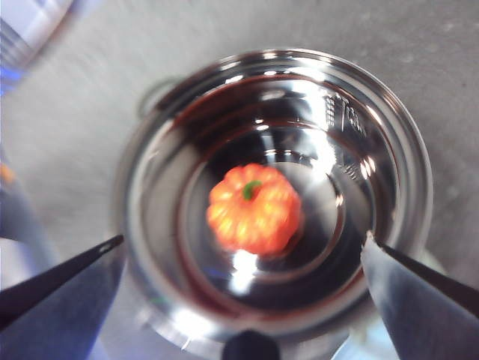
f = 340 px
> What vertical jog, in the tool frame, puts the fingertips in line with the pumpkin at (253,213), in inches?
2.0 inches down
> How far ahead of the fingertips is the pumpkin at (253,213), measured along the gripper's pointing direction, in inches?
4.9 inches
